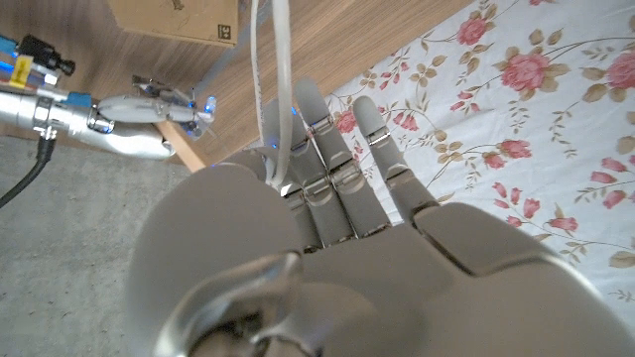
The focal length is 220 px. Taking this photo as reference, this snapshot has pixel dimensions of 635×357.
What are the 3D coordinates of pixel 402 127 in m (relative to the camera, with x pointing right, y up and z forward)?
(0.195, 0.112, 0.479)

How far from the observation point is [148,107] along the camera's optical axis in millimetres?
276

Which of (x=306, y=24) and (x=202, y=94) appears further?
(x=202, y=94)

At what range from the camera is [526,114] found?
35.1cm

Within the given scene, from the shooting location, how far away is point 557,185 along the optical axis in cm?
32.2

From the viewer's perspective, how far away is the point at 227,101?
0.557 metres

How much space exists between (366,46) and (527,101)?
29.7cm

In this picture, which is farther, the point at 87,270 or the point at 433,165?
the point at 87,270

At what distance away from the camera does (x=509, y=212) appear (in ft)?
1.161

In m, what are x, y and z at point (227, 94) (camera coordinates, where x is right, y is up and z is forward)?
(-0.205, 0.198, 0.533)

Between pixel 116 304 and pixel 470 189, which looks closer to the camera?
pixel 470 189

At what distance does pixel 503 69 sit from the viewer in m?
0.376

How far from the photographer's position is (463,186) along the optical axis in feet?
1.301

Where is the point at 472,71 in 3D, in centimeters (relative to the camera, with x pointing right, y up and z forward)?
(29.4, 18.8, 40.4)

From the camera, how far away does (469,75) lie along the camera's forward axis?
407mm

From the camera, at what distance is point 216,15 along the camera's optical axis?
0.295 m

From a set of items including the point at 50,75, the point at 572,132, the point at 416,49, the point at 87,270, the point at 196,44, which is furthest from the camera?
the point at 87,270

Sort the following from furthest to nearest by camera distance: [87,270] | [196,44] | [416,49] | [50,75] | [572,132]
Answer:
[87,270]
[416,49]
[196,44]
[572,132]
[50,75]

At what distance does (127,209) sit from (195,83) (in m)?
0.465

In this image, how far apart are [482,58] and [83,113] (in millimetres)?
603

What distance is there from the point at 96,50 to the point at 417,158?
2.006 ft

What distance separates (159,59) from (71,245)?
51.7 centimetres

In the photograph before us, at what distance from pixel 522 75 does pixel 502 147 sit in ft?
0.358
